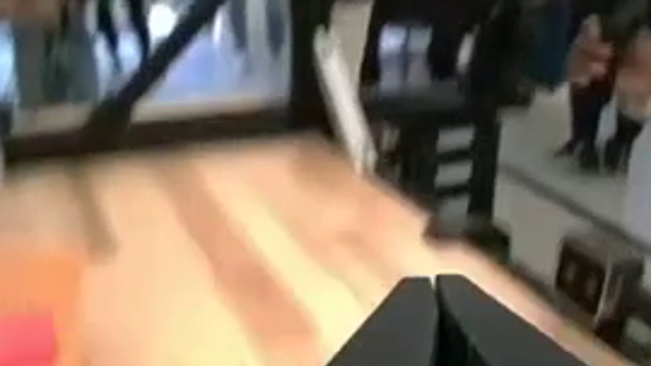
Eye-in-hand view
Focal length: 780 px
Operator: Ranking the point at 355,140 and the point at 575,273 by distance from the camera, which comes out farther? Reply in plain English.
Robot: For the point at 355,140 versus the point at 575,273, the deeper object is the point at 355,140.
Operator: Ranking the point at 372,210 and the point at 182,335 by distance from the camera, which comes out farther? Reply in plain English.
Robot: For the point at 372,210 versus the point at 182,335, the deeper object is the point at 372,210.
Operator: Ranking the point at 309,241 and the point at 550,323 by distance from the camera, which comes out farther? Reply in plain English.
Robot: For the point at 309,241 versus the point at 550,323, the deeper object is the point at 309,241.
